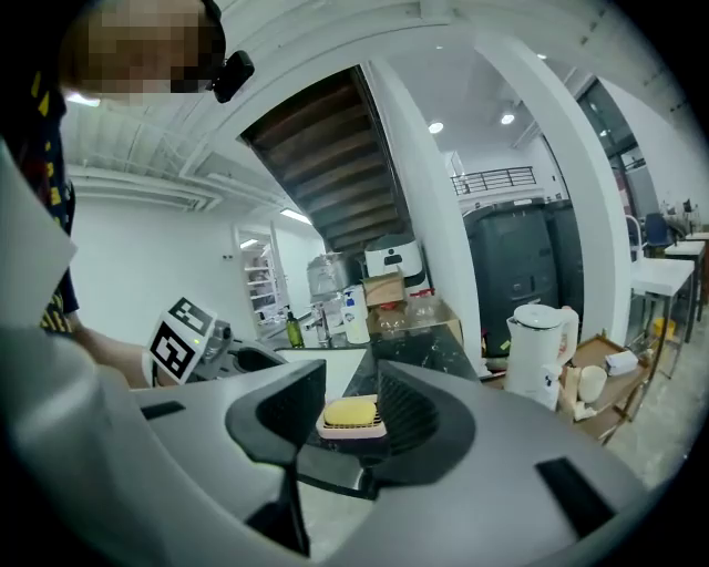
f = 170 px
I want the one farther from the camera, pixel (314, 235) or pixel (287, 251).
Answer:
pixel (314, 235)
I need to know which of pixel (274, 244) and pixel (432, 225) is farther from the camera.
Answer:
pixel (274, 244)
How far off is pixel (314, 235) from pixel (432, 225) in metres?
Answer:
4.00
